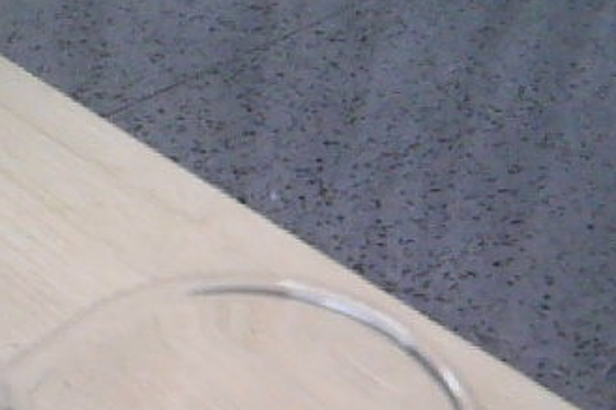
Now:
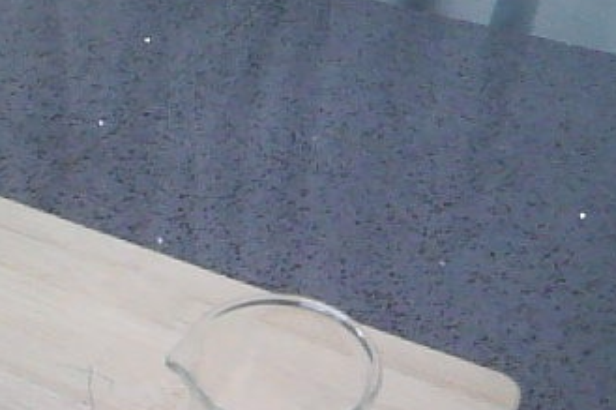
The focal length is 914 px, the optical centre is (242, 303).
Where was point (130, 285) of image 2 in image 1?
[183, 246]
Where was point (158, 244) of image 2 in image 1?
[268, 201]
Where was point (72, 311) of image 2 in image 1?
[77, 267]
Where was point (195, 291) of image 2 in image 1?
[282, 276]
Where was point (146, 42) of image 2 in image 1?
out of view
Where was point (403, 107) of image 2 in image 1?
out of view
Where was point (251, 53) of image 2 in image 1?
out of view
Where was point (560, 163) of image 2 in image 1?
out of view
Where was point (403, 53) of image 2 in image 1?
out of view
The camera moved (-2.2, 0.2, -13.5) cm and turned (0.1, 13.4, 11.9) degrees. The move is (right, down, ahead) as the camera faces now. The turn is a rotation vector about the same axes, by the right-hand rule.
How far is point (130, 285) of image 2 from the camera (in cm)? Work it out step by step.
In image 1: (183, 246)
Lens distortion: small
With the camera's turn undone = (183, 246) rotated by (-0.1, -13.4, -11.9) degrees = (-49, 282)
Parallax in x = -49 - 130 = -179 px
Pixels from centre = -49 - 242 = -291 px
Depth = (focal length × move right - pixels from centre × move ahead) / parallax = (914 × (-2.2) - (-291) × (-13.5)) / (-179) = (-2010.8 - 3928.5) / (-179) = -5939.3 / (-179) = 33.2 cm
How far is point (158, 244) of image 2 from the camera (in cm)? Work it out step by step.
In image 1: (268, 201)
Lens distortion: small
With the camera's turn undone = (268, 201) rotated by (-0.1, -13.4, -11.9) degrees = (31, 220)
Parallax in x = 31 - 158 = -127 px
Pixels from centre = 31 - 242 = -211 px
Depth = (focal length × move right - pixels from centre × move ahead) / parallax = (914 × (-2.2) - (-211) × (-13.5)) / (-127) = (-2010.8 - 2848.5) / (-127) = -4859.3 / (-127) = 38.3 cm
